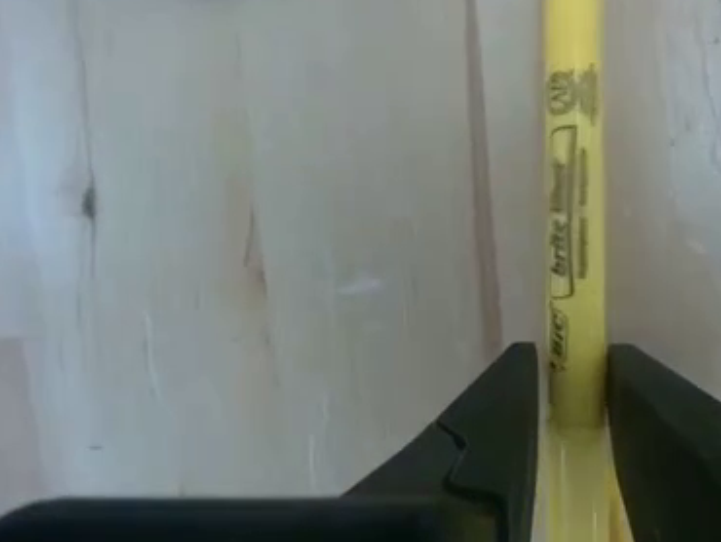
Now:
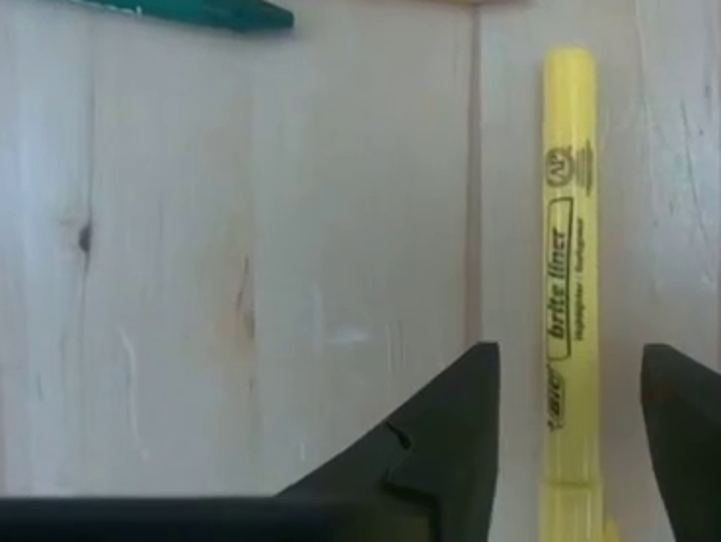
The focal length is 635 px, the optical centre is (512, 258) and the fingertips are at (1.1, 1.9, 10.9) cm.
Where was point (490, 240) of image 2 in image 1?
[497, 171]
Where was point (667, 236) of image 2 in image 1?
[685, 155]
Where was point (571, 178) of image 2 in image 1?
[575, 104]
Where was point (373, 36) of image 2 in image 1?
out of view
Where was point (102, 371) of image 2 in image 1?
[119, 338]
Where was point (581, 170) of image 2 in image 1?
[585, 95]
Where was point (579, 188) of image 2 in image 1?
[583, 115]
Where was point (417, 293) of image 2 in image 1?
[425, 235]
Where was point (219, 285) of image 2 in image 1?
[225, 244]
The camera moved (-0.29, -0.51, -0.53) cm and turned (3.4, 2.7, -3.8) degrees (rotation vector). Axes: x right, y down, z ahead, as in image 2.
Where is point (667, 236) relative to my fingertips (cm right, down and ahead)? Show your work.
In image 1: (685, 155)
Lens distortion: small
With the camera's turn undone = (685, 155) rotated by (-3.4, -2.7, 3.8) degrees = (657, 205)
Shift in y = 205 - 236 = -31 px
Pixels from centre = 205 - 258 = -53 px
Depth = (focal length * move down - pixels from centre * move ahead) / shift = (635 * (-0.51) - (-53) * (-0.53)) / (-31) = (-323.85 - 28.09) / (-31) = -351.94 / (-31) = 11.4 cm
Right of the camera = (x - centre x) * depth / focal length = (667 - 512) * 11.4 / 635 = 2.8 cm
Down from the camera = (y - centre y) * depth / focal length = (236 - 258) * 11.4 / 635 = -0.4 cm
Offset = (right, down, depth) - fingertips = (2.8, -0.4, 11.4) - (1.1, 1.9, 10.9) = (1.7, -2.3, 0.5) cm
Between the fingers? no
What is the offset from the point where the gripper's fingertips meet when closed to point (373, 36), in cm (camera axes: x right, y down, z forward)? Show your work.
In image 1: out of view, so can't triangulate
Estimated depth ~ 11.6 cm
Right of the camera = (x - centre x) * depth / focal length = (373 - 512) * 11.6 / 635 = -2.5 cm
Down from the camera = (y - centre y) * depth / focal length = (36 - 258) * 11.6 / 635 = -4.1 cm
Offset = (right, down, depth) - fingertips = (-2.5, -4.1, 11.6) - (1.1, 1.9, 10.9) = (-3.6, -6.0, 0.7) cm
Between the fingers? no
